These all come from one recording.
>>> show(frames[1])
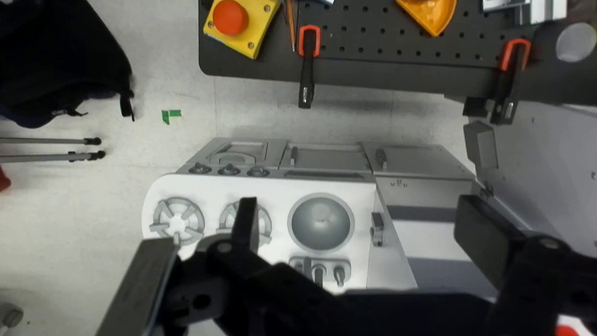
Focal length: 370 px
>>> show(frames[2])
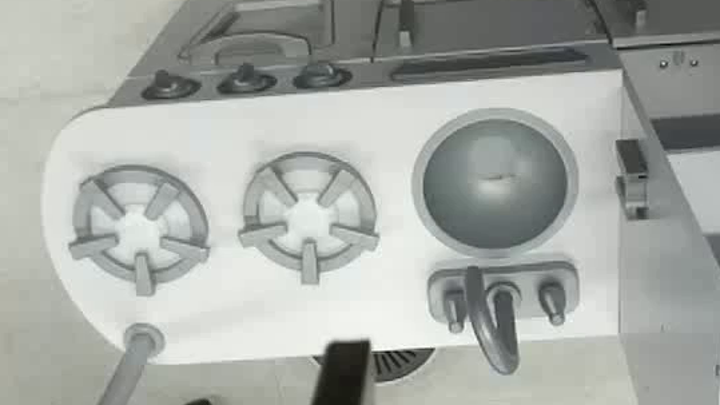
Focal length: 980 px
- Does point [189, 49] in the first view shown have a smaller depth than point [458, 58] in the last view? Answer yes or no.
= no
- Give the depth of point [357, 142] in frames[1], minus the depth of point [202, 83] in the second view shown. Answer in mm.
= 291
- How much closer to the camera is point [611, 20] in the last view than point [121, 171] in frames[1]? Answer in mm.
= 367
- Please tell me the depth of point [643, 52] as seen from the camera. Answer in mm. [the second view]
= 936
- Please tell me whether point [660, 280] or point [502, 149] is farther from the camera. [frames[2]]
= point [502, 149]
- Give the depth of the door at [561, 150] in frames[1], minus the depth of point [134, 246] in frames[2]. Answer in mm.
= -523
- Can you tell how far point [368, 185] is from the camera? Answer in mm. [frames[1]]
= 877
